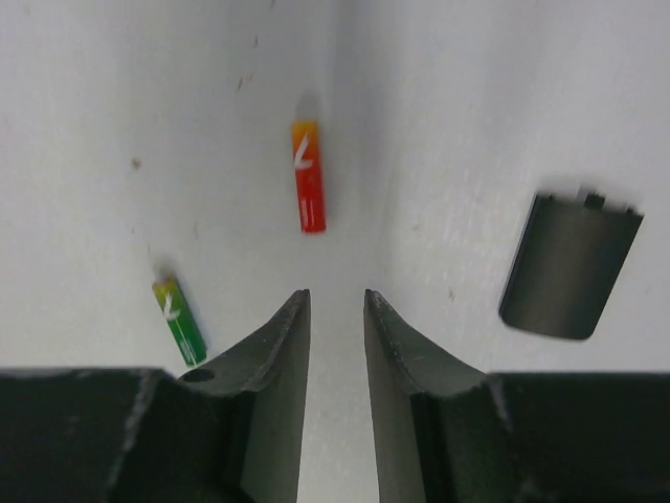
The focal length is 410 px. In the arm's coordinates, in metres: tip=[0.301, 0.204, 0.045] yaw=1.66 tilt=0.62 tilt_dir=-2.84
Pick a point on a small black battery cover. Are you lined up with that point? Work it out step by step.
Small black battery cover: at (576, 243)
Spot straight below the gripper: (346, 275)
Error right in the image ≈ 0.088 m
Error up in the image ≈ 0.018 m
Image right, in the arm's axes = (cos(yaw), sin(yaw)) = (cos(1.66), sin(1.66)) = (-0.089, 0.996)
Image up, in the arm's axes = (-sin(yaw), cos(yaw)) = (-0.996, -0.089)
Move = error right × image right + error up × image up = 0.088 × (-0.089, 0.996) + 0.018 × (-0.996, -0.089) = (-0.026, 0.086) m
Target = tip + move = (0.301, 0.204) + (-0.026, 0.086) = (0.275, 0.290) m
Length of the move = √((-0.026)² + 0.086²) = 0.090 m
Lined up (within 0.02 m)? 0.090 ≥ 0.02, so no
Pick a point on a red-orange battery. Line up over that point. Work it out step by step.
Red-orange battery: at (304, 130)
Spot straight below the gripper: (346, 275)
Error right in the image ≈ -0.014 m
Error up in the image ≈ 0.059 m
Image right, in the arm's axes = (cos(yaw), sin(yaw)) = (cos(1.66), sin(1.66)) = (-0.089, 0.996)
Image up, in the arm's axes = (-sin(yaw), cos(yaw)) = (-0.996, -0.089)
Move = error right × image right + error up × image up = -0.014 × (-0.089, 0.996) + 0.059 × (-0.996, -0.089) = (-0.058, -0.019) m
Target = tip + move = (0.301, 0.204) + (-0.058, -0.019) = (0.243, 0.185) m
Length of the move = √((-0.058)² + (-0.019)²) = 0.061 m
Lined up before the move (within 0.02 m)? 0.061 ≥ 0.02, so no
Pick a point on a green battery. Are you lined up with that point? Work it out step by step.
Green battery: at (169, 293)
Spot straight below the gripper: (346, 275)
Error right in the image ≈ -0.078 m
Error up in the image ≈ -0.010 m
Image right, in the arm's axes = (cos(yaw), sin(yaw)) = (cos(1.66), sin(1.66)) = (-0.089, 0.996)
Image up, in the arm's axes = (-sin(yaw), cos(yaw)) = (-0.996, -0.089)
Move = error right × image right + error up × image up = -0.078 × (-0.089, 0.996) + (-0.010) × (-0.996, -0.089) = (0.017, -0.077) m
Target = tip + move = (0.301, 0.204) + (0.017, -0.077) = (0.318, 0.127) m
Length of the move = √(0.017² + (-0.077)²) = 0.079 m
Lined up (within 0.02 m)? 0.079 ≥ 0.02, so no
